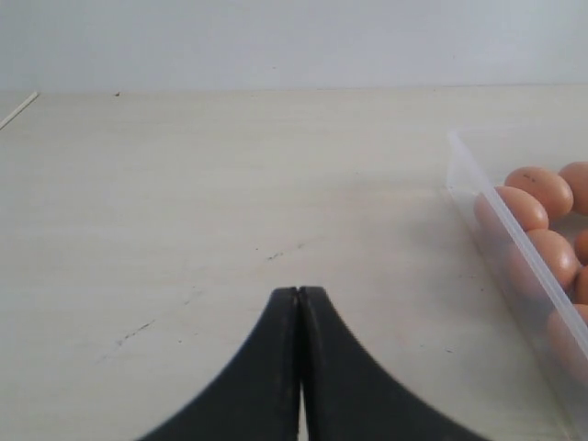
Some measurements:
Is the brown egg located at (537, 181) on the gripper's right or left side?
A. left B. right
B
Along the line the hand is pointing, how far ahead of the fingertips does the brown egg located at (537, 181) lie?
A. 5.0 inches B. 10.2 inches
B
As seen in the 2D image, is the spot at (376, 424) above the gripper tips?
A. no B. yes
A
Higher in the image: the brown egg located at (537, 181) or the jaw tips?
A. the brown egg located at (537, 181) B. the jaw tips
A
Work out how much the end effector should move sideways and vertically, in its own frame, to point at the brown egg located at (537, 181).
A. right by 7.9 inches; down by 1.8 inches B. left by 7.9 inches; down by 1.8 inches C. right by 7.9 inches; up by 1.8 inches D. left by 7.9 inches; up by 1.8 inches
A
